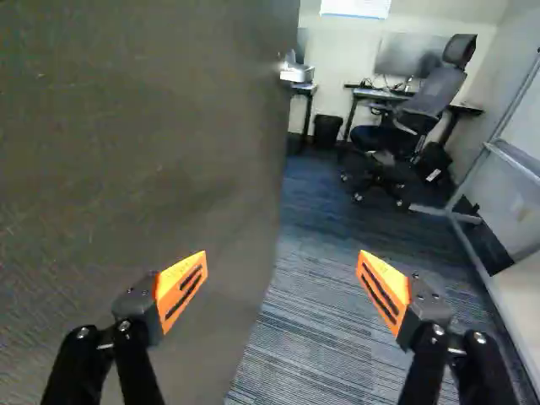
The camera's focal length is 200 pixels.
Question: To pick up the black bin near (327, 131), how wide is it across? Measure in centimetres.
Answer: 31.2 centimetres wide.

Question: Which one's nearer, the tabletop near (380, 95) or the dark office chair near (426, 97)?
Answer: The dark office chair, I think.

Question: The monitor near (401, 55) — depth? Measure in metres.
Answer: About 2.114 metres from the camera.

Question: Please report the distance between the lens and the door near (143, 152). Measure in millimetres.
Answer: Roughly 189 millimetres from the viewpoint.

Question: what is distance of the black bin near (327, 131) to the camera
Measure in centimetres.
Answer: Roughly 265.2 centimetres.

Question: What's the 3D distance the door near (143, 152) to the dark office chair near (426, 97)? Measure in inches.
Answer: Around 81.8 inches.

